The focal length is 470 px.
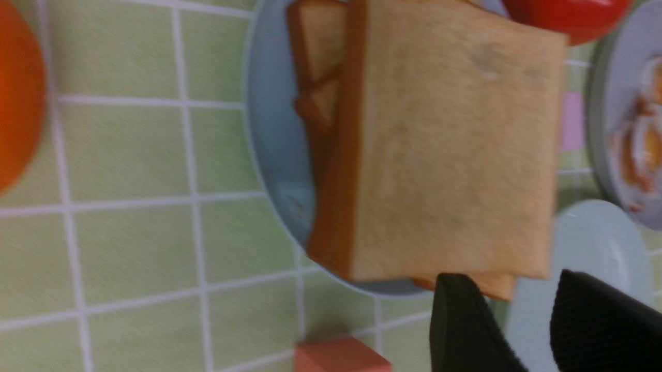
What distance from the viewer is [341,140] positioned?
0.650 feet

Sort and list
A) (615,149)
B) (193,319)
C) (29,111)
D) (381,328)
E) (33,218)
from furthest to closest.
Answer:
1. (615,149)
2. (381,328)
3. (193,319)
4. (33,218)
5. (29,111)

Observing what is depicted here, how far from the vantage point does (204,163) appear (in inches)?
8.53

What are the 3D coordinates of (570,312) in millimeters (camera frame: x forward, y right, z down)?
(110, 55, 28)

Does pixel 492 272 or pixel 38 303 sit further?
pixel 492 272

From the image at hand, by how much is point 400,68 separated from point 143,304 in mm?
149

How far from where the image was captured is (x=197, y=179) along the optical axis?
215mm

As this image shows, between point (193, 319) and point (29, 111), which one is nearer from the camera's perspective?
point (29, 111)

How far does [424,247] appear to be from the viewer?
0.20 meters

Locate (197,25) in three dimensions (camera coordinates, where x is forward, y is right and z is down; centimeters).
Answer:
(21.4, -6.2, -7.6)

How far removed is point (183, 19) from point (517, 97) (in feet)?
0.52

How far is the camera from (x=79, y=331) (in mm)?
192

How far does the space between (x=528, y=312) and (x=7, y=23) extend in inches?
13.57

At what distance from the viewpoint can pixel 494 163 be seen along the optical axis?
0.22 m

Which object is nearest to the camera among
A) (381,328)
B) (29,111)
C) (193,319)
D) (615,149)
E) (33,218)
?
(29,111)

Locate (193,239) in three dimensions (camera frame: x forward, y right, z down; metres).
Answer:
(0.214, -0.064, 0.022)

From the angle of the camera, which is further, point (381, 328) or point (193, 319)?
point (381, 328)

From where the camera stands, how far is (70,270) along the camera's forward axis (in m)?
0.19

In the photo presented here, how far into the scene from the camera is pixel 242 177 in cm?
22.7

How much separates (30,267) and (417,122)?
0.17m

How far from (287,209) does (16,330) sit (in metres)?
0.12

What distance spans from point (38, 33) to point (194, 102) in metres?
0.06

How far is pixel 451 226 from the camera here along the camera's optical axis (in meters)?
0.21
